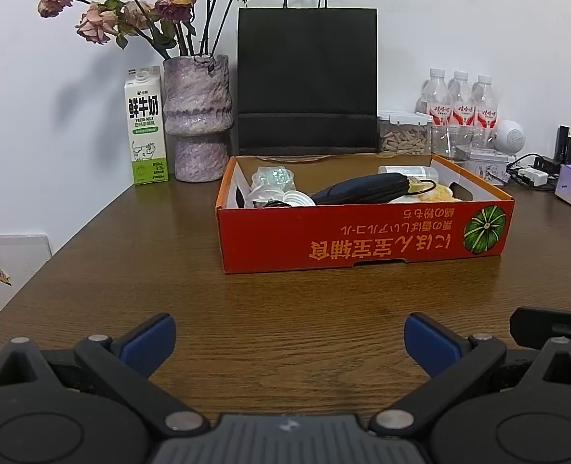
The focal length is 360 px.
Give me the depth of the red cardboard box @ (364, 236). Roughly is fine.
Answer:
35 centimetres
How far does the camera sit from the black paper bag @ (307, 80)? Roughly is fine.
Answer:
61 centimetres
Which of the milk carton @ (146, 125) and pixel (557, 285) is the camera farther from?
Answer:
the milk carton @ (146, 125)
